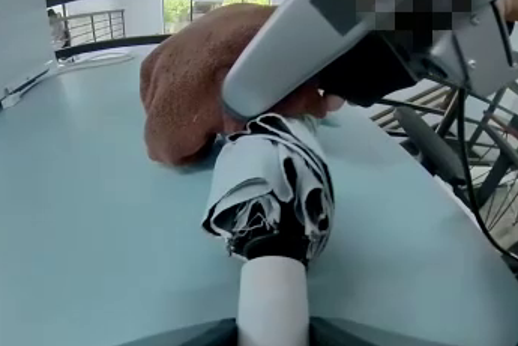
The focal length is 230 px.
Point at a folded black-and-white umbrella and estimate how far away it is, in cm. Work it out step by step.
Position in the image: (277, 196)
Edge pixels: (265, 237), (284, 117)
Size in pixels = √((284 − 265)² + (237 − 117)²) = 121 px
Actual size ≈ 5.7 cm
Distance = focal length × actual size / size in pixels = 230 × 5.7 / 121 = 10.8 cm
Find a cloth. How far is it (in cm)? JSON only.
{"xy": [189, 91], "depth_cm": 10.5}
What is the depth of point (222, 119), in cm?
11.5
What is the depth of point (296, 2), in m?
0.068
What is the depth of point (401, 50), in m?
0.114
